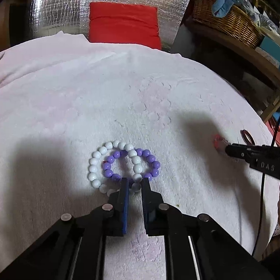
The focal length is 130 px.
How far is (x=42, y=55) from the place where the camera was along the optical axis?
0.27m

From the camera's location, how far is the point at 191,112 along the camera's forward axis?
22.6 cm

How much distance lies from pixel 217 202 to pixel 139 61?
1.262ft

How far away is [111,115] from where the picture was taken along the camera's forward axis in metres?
0.18

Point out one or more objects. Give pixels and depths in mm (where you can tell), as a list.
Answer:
- red cushion (123, 22)
- pale pink towel (90, 96): 196 mm
- white bead bracelet (92, 167)
- red beads (217, 140): 194 mm
- purple bead bracelet (151, 158)
- wicker basket (228, 17)

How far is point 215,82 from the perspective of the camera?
16.41 inches

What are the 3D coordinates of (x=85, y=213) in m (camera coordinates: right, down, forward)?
(-0.050, 0.068, 0.101)

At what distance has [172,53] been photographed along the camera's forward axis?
0.87 metres

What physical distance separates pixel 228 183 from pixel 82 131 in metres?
0.21

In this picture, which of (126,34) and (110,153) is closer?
(110,153)

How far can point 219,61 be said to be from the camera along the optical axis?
771 millimetres

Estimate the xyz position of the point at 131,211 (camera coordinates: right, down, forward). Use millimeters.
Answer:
(-8, 68, 113)

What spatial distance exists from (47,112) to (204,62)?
117.9 cm

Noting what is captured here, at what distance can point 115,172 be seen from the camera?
134 mm

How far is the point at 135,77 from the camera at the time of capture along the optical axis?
0.856ft

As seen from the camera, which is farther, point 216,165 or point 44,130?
point 216,165

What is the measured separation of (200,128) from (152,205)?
166 mm

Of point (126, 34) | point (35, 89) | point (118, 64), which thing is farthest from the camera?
point (126, 34)
